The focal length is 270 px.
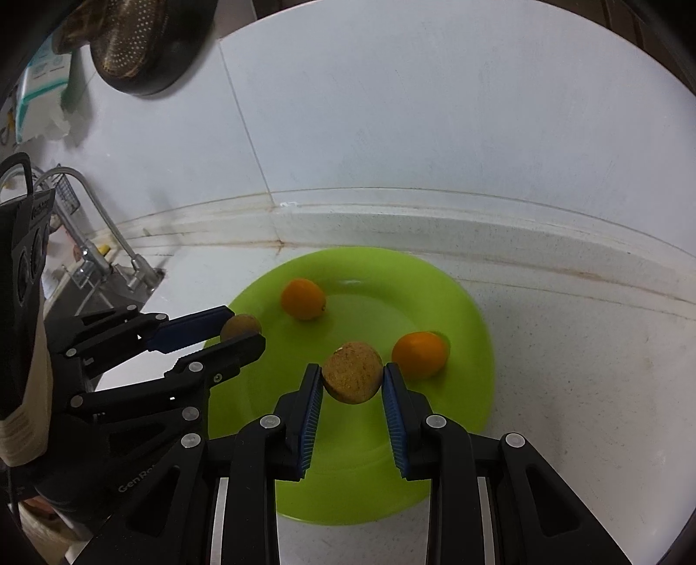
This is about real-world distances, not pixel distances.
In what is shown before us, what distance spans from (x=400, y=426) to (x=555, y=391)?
0.15 metres

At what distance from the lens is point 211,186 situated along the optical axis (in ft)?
0.91

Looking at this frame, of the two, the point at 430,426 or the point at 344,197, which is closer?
the point at 430,426

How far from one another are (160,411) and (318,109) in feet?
0.76

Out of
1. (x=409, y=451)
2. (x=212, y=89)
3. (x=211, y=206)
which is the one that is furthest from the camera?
(x=211, y=206)

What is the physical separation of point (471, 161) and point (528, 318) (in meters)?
0.14

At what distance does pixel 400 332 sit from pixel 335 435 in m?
0.09

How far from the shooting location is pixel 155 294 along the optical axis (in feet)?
0.98

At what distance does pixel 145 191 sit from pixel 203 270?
197mm

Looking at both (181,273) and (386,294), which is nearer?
(386,294)

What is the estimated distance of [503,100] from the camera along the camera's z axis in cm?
13.0

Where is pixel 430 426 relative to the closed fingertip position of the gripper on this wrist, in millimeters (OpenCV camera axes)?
(22, 1, -59)

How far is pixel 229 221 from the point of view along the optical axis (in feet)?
0.97

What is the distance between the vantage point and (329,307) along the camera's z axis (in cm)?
22.0

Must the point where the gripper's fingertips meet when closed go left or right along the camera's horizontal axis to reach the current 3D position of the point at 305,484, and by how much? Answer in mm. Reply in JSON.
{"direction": "left", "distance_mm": 28}

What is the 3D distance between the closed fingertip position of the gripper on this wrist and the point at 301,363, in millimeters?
74

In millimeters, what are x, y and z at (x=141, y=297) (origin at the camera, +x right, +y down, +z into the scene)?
(-315, -2, 311)

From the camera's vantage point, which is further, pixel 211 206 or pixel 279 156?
pixel 211 206

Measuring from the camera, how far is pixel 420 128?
17.3cm

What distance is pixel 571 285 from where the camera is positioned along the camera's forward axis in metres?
0.19

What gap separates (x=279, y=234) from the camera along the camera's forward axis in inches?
11.45

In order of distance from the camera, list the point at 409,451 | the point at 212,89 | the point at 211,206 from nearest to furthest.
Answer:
the point at 409,451, the point at 212,89, the point at 211,206

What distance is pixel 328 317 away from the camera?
214 mm

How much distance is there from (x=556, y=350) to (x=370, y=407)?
5.89 inches

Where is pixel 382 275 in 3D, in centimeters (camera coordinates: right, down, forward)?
(2.5, -1.9, 22.1)

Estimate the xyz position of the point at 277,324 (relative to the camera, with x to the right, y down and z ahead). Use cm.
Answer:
(-6.2, 2.1, 21.7)

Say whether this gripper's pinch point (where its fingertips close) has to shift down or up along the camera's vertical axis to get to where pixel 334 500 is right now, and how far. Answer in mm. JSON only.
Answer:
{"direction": "down", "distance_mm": 75}
